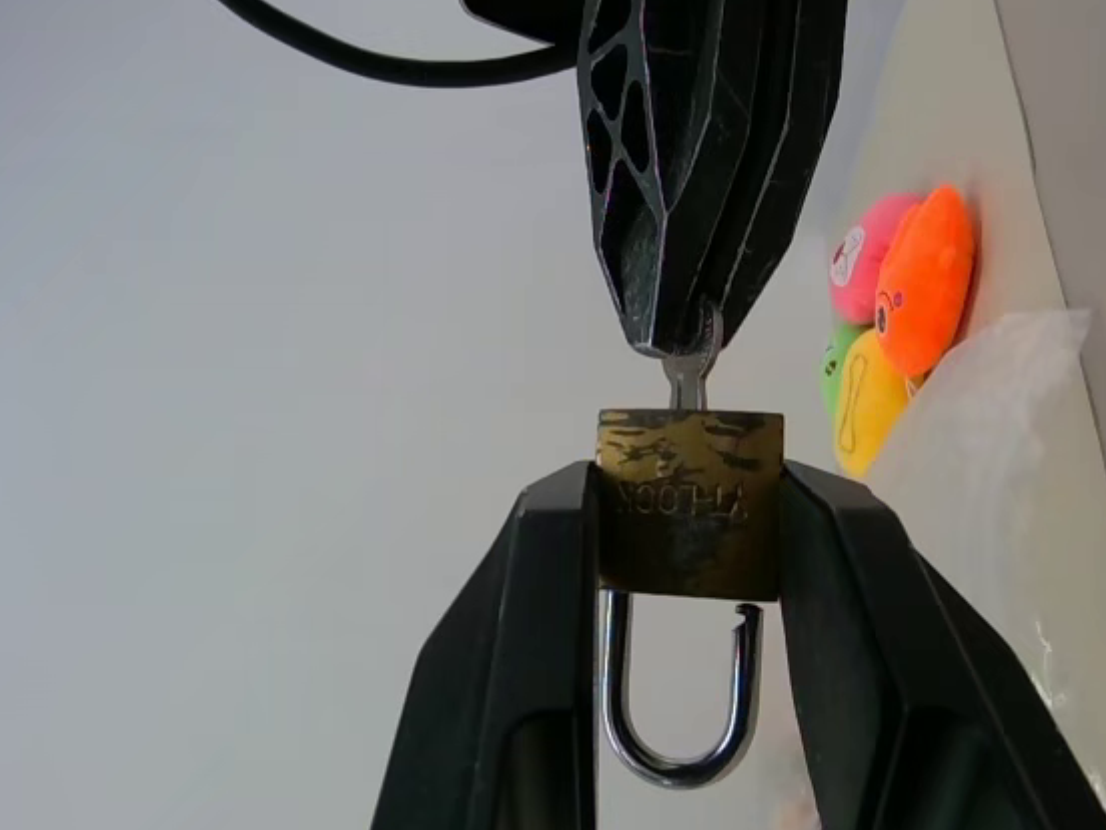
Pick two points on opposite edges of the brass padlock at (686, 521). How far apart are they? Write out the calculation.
Actual size ≈ 2.3 cm
Edge pixels: (683, 594), (691, 412)
Apparent size = √((691 − 683)² + (594 − 412)²) = 182 px
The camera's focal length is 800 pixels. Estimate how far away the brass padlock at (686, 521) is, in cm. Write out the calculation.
Depth = focal length × actual size ÷ apparent size = 800 × 2.3 ÷ 182 = 10.1 cm
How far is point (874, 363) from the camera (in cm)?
49.4
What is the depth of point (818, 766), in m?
0.081
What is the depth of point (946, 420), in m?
0.323
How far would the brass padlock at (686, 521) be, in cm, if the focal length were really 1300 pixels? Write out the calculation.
Depth = focal length × actual size ÷ apparent size = 1300 × 2.3 ÷ 182 = 16.4 cm
